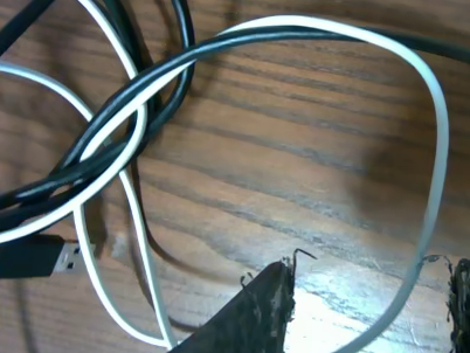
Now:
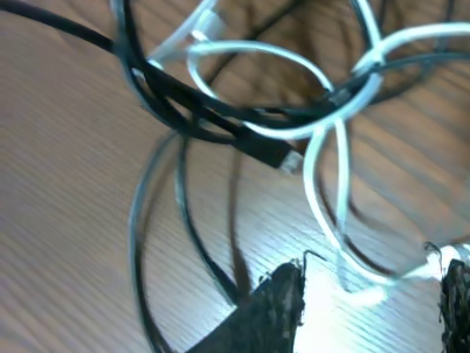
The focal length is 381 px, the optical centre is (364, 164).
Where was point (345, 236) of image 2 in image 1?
hidden
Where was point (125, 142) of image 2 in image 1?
out of view
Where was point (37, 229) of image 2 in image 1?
out of view
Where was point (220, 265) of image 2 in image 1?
out of view
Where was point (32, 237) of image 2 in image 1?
out of view
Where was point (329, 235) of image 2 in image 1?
hidden
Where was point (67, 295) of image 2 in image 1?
out of view
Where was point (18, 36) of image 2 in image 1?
out of view
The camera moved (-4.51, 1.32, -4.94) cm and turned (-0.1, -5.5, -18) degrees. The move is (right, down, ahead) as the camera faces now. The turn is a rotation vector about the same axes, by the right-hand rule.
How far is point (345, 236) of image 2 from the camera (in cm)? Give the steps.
Match in image 1: hidden, so can't triangulate
Depth by eye: about 20.3 cm
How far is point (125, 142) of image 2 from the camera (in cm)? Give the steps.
Match in image 1: out of view, so can't triangulate
Depth by eye: about 23.4 cm
